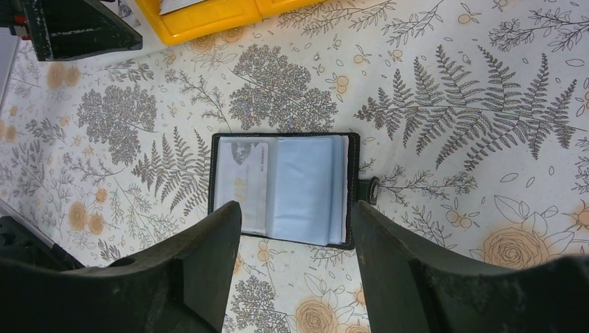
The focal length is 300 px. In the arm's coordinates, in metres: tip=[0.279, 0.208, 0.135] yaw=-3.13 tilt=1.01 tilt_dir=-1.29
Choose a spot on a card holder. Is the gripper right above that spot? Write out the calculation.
Card holder: pixel (350, 173)
Spot straight below the gripper: (354, 200)
Gap right in the picture ≈ -0.002 m
Gap up in the picture ≈ 0.023 m
Picture right, in the arm's axes = (cos(yaw), sin(yaw)) = (cos(-3.13), sin(-3.13)) = (-1.000, -0.012)
Picture up, in the arm's axes = (-sin(yaw), cos(yaw)) = (0.012, -1.000)
Move = gap right · picture right + gap up · picture up = -0.002 · (-1.000, -0.012) + 0.023 · (0.012, -1.000) = (0.002, -0.023) m
New position = tip + move = (0.279, 0.208) + (0.002, -0.023) = (0.281, 0.185) m
Length of the move = √(0.002² + (-0.023)²) = 0.023 m
Lined up (within 0.02 m)? 0.023 ≥ 0.02, so no
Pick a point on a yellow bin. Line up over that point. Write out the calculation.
Yellow bin: pixel (209, 16)
Spot straight below the gripper: (354, 200)
Gap right in the picture ≈ -0.127 m
Gap up in the picture ≈ 0.176 m
Picture right, in the arm's axes = (cos(yaw), sin(yaw)) = (cos(-3.13), sin(-3.13)) = (-1.000, -0.012)
Picture up, in the arm's axes = (-sin(yaw), cos(yaw)) = (0.012, -1.000)
Move = gap right · picture right + gap up · picture up = -0.127 · (-1.000, -0.012) + 0.176 · (0.012, -1.000) = (0.129, -0.174) m
New position = tip + move = (0.279, 0.208) + (0.129, -0.174) = (0.408, 0.034) m
Length of the move = √(0.129² + (-0.174)²) = 0.217 m
Lined up already (within 0.02 m)? 0.217 ≥ 0.02, so no
